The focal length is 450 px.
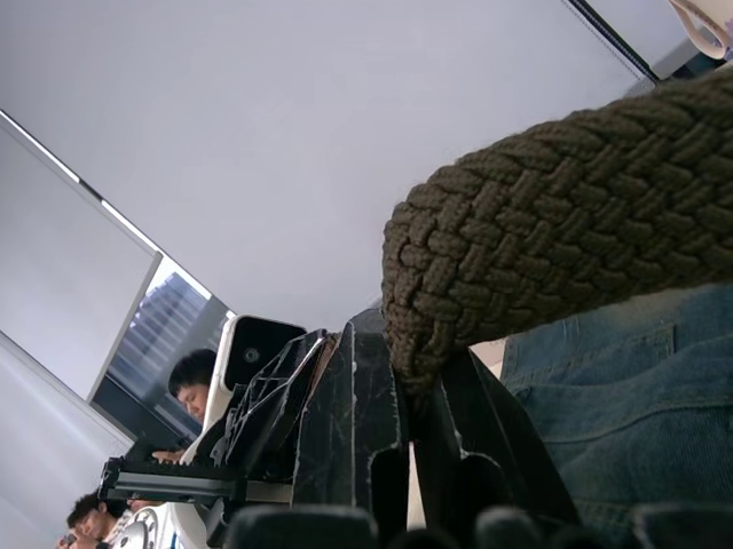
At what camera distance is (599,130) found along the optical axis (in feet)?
0.219

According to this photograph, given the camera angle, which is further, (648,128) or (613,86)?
(613,86)

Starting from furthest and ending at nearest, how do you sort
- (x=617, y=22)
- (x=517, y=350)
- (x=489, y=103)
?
1. (x=489, y=103)
2. (x=617, y=22)
3. (x=517, y=350)

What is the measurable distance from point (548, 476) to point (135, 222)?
1656mm

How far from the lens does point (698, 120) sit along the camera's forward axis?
0.064 meters

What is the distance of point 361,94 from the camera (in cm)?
91.2

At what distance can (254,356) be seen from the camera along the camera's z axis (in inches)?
8.62

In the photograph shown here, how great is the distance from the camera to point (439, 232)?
7.1cm

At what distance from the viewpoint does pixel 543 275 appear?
0.068m

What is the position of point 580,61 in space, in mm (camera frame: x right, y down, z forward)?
(330, -331, 696)

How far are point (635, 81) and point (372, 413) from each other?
0.792 meters

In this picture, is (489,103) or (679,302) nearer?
(679,302)

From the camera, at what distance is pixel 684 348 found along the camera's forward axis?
24.4 cm

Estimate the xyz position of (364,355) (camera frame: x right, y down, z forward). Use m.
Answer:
(-0.001, 0.014, 0.074)

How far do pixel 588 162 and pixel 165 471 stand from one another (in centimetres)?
14.7

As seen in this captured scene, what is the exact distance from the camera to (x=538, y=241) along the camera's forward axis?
68mm

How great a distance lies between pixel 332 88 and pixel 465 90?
0.935ft

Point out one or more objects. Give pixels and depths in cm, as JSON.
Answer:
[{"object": "belt", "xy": [551, 247], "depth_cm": 6.8}]
